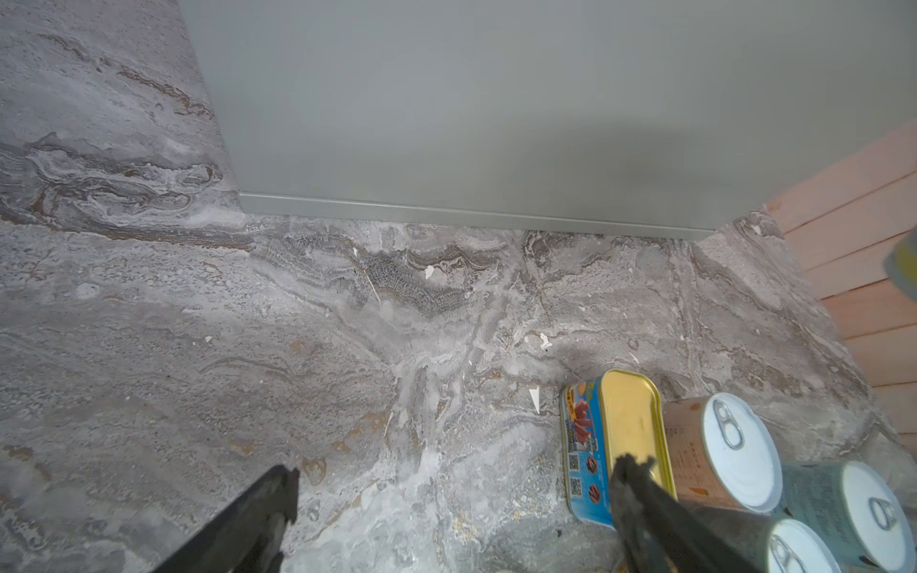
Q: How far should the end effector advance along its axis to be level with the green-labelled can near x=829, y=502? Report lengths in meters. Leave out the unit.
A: 0.097
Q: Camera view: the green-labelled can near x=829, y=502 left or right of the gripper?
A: right
